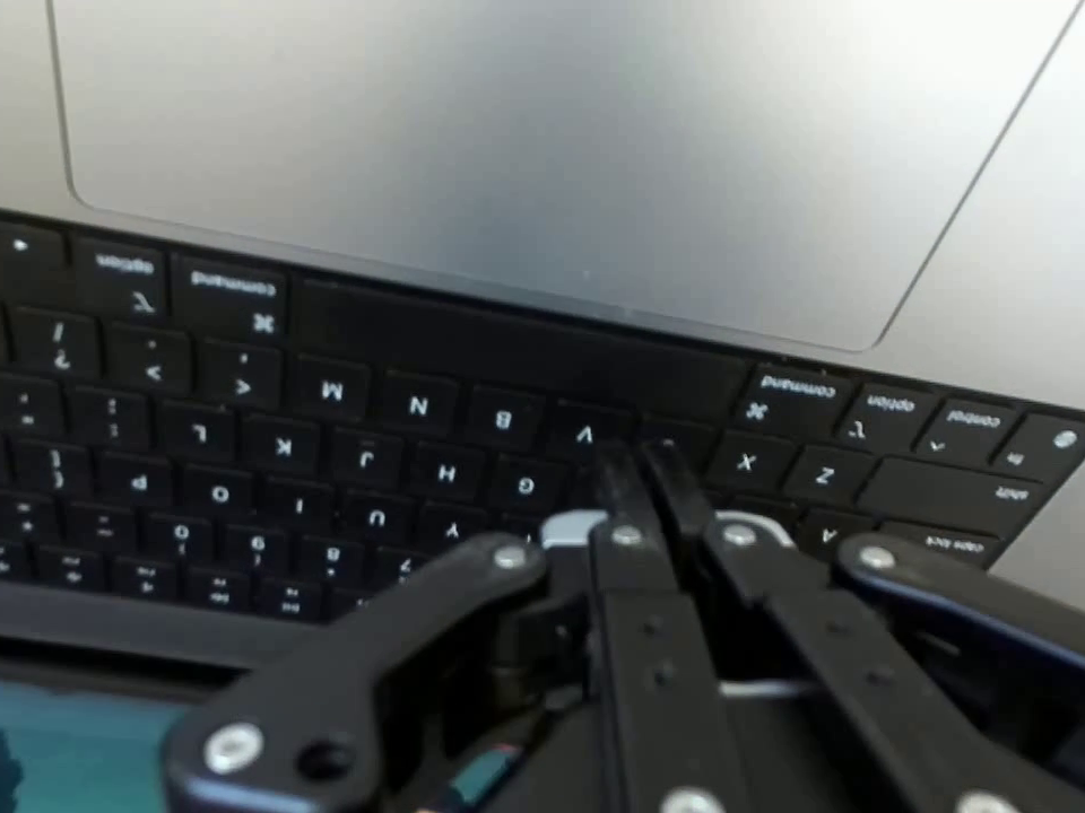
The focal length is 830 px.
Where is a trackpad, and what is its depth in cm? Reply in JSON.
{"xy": [696, 162], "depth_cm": 14.8}
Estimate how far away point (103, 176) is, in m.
0.151
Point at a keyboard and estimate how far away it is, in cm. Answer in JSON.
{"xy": [159, 421], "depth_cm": 18.6}
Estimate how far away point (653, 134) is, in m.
0.145
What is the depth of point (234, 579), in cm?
21.7
